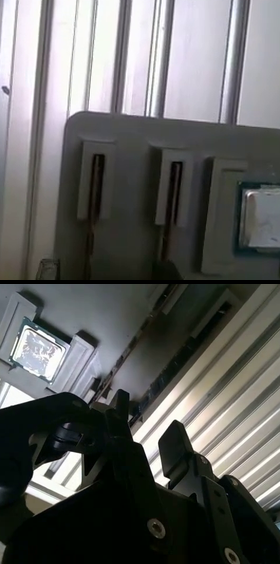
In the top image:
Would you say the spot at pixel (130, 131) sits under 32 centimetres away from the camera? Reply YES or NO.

YES

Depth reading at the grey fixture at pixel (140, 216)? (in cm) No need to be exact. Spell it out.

twenty-one centimetres

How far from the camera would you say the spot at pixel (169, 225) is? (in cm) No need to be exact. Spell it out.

twenty centimetres

